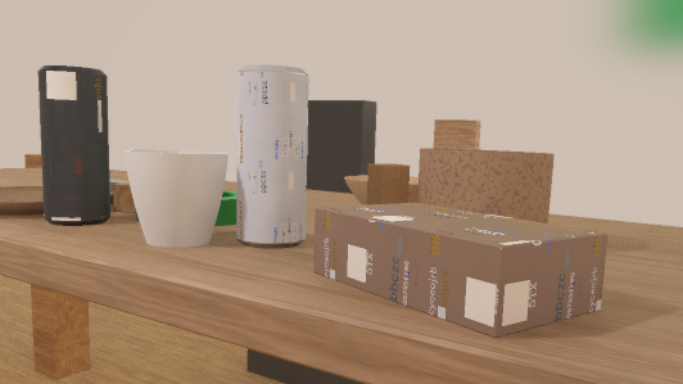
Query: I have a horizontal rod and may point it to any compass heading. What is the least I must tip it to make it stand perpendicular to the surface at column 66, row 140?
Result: 0°.
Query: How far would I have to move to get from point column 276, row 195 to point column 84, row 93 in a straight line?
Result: 20 cm.
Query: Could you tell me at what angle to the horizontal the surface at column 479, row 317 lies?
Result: 90°.
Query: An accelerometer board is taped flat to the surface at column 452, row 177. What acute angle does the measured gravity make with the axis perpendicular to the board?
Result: 90°.
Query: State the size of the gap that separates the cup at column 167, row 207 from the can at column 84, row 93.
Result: 8 cm.
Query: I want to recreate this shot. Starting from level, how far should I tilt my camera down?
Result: 5°.
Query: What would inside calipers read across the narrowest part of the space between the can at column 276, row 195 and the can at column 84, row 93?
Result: 14 cm.
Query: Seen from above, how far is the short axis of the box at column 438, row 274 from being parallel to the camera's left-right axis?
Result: 35°.
